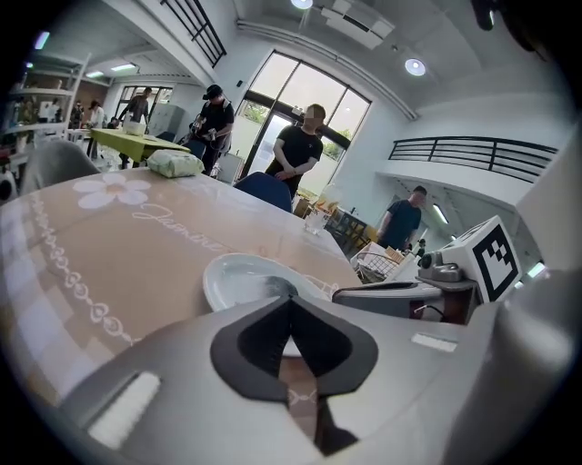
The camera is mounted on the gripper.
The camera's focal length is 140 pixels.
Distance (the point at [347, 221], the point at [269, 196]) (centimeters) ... 288
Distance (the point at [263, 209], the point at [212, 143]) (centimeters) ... 197
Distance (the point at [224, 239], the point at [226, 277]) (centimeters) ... 9
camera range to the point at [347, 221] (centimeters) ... 330
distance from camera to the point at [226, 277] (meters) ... 0.14
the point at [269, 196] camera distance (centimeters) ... 87
